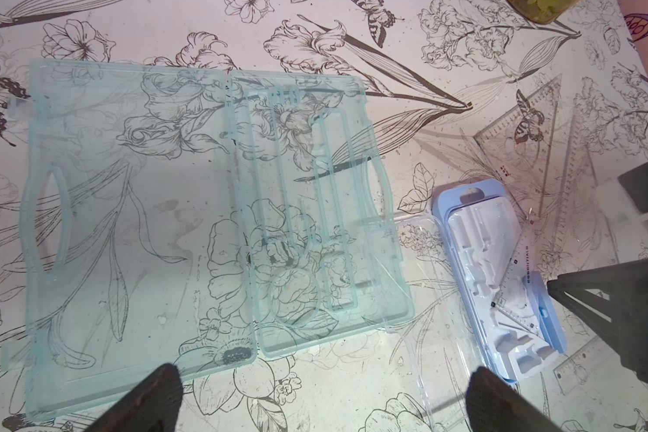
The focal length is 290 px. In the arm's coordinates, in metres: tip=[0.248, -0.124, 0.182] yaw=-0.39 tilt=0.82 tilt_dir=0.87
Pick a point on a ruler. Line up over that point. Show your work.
Ruler: at (575, 369)
Going straight down, the gripper lands at: (264, 340)
Error right in the picture ~ 0.353 m
Error up in the picture ~ -0.039 m
Picture right, in the arm's axes = (cos(yaw), sin(yaw)) = (cos(-0.39), sin(-0.39)) = (0.925, -0.380)
Picture up, in the arm's axes = (-sin(yaw), cos(yaw)) = (0.380, 0.925)
Move = error right * picture right + error up * picture up = 0.353 * (0.925, -0.380) + (-0.039) * (0.380, 0.925) = (0.312, -0.170) m
Goal = tip + move = (0.248, -0.124) + (0.312, -0.170) = (0.560, -0.294) m
Length of the move = sqrt(0.312**2 + (-0.170)**2) = 0.355 m
Lined up already (within 0.02 m)? 0.355 >= 0.02, so no
